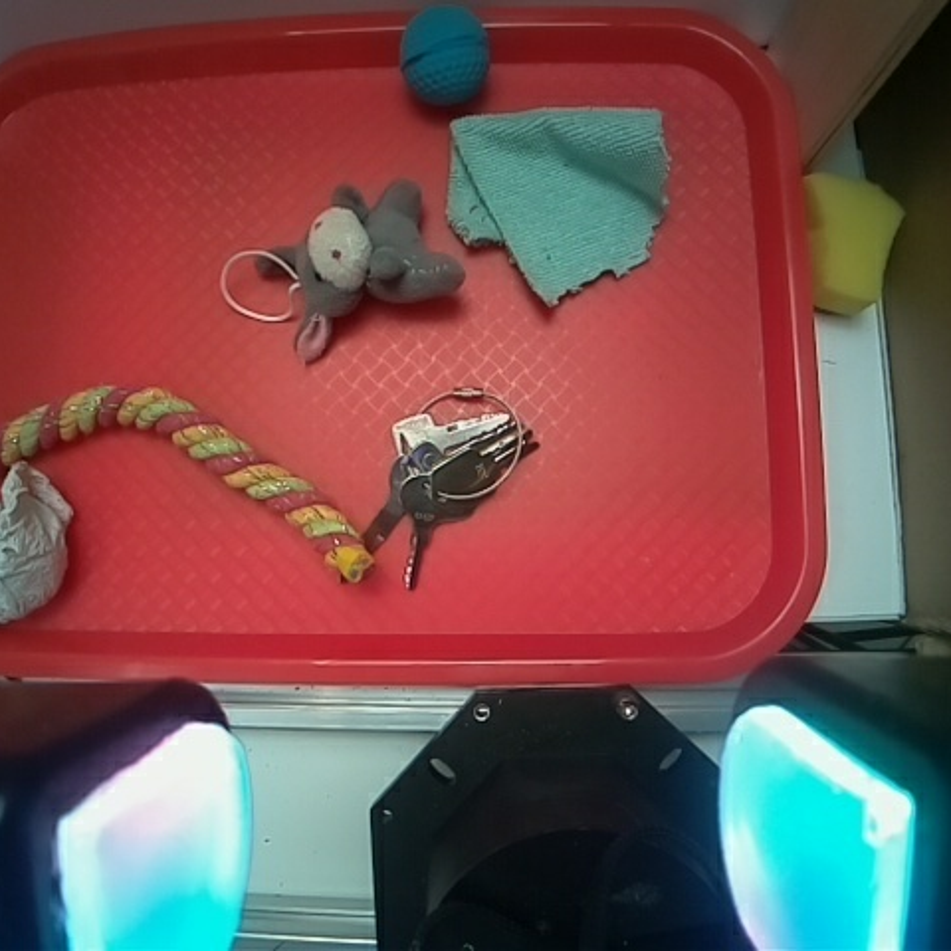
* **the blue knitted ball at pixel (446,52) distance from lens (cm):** 28
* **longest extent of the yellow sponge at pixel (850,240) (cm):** 6
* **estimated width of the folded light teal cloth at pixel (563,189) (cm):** 10
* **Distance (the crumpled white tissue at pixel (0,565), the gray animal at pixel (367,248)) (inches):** 8
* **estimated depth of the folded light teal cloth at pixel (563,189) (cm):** 29
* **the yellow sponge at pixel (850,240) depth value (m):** 0.28
